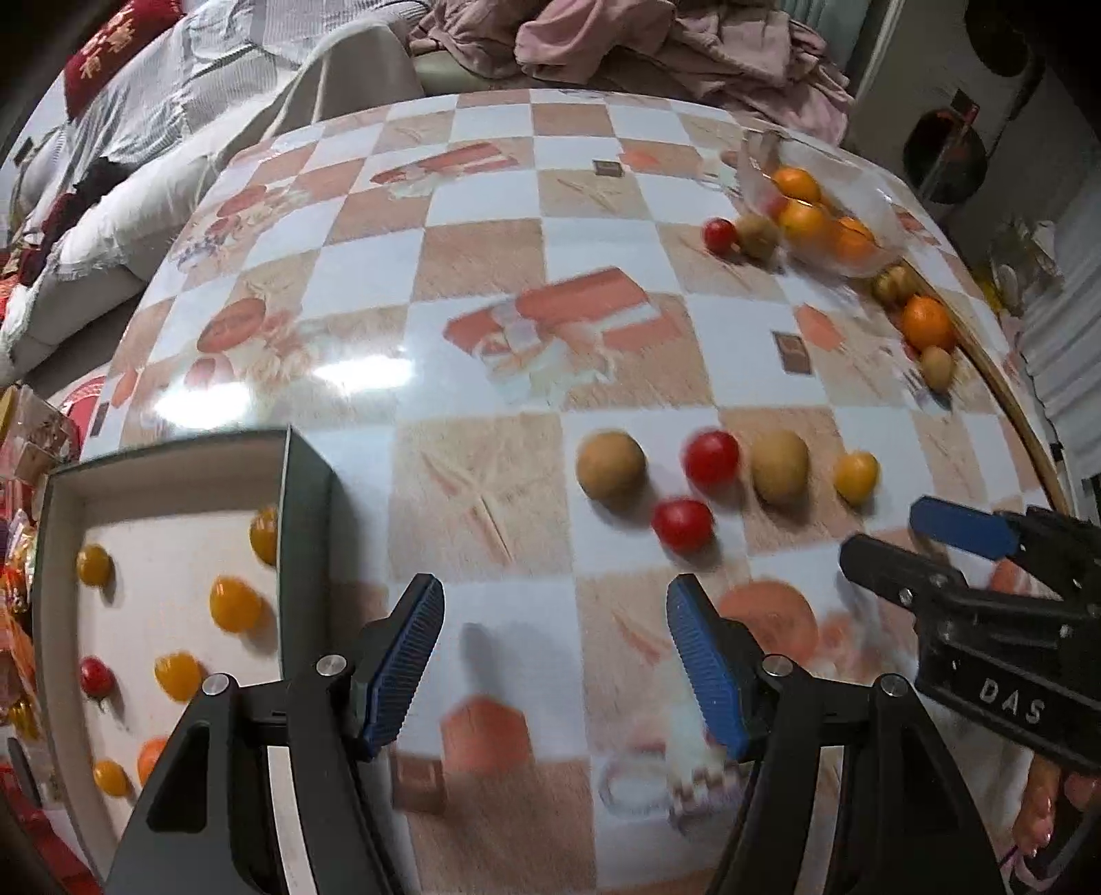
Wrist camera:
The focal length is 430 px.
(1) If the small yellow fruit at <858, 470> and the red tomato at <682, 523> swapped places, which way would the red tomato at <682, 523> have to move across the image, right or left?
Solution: right
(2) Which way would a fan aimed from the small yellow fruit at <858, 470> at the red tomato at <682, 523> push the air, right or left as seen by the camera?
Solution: left
